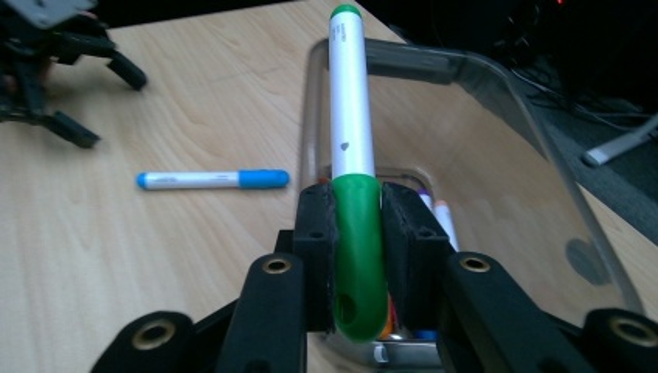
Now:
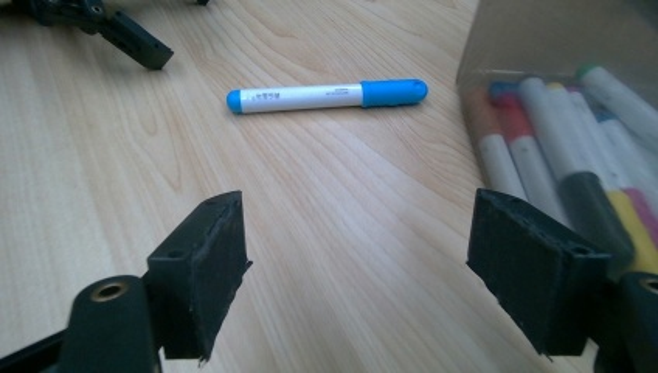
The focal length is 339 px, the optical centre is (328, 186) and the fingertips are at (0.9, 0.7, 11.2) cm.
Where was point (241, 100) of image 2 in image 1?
[146, 181]
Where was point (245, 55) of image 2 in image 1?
[163, 138]
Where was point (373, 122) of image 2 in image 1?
[246, 200]
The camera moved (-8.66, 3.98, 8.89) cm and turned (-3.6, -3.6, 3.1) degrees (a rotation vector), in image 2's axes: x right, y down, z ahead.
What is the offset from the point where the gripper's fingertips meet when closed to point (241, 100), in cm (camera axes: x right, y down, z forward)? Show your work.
Match in image 1: (146, 181)
Lens distortion: small
Corrected for the turn = (146, 181) rotated by (3.6, 3.6, -3.1) degrees = (172, 169)
Disparity in x = 172 - 241 = -69 px
Pixels from centre = 172 - 328 = -156 px
Depth = (focal length × move right - pixels from centre × move ahead) / disparity = (339 × (-8.66) - (-156) × 8.89) / (-69) = (-2935.74 - (-1386.84)) / (-69) = -1548.9 / (-69) = 22.4 cm
Right of the camera = (x - centre x) × depth / focal length = (241 - 328) × 22.4 / 339 = -5.7 cm
Down from the camera = (y - centre y) × depth / focal length = (100 - 186) × 22.4 / 339 = -5.7 cm
Offset = (right, down, depth) - fingertips = (-5.7, -5.7, 22.4) - (0.9, 0.7, 11.2) = (-6.6, -6.4, 11.2) cm
Between the fingers? no
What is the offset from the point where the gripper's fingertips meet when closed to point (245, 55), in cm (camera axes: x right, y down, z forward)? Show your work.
Match in image 1: (163, 138)
Lens distortion: small
Corrected for the turn = (163, 138) rotated by (3.6, 3.6, -3.1) degrees = (184, 126)
Disparity in y = 126 - 55 = 71 px
Pixels from centre = 126 - 186 = -60 px
Depth = (focal length × move down - pixels from centre × move ahead) / disparity = (339 × 3.98 - (-60) × 8.89) / 71 = (1349.22 - (-533.4)) / 71 = 1882.62 / 71 = 26.5 cm
Right of the camera = (x - centre x) × depth / focal length = (245 - 328) × 26.5 / 339 = -6.5 cm
Down from the camera = (y - centre y) × depth / focal length = (55 - 186) × 26.5 / 339 = -10.2 cm
Offset = (right, down, depth) - fingertips = (-6.5, -10.2, 26.5) - (0.9, 0.7, 11.2) = (-7.4, -10.9, 15.3) cm
Between the fingers? no
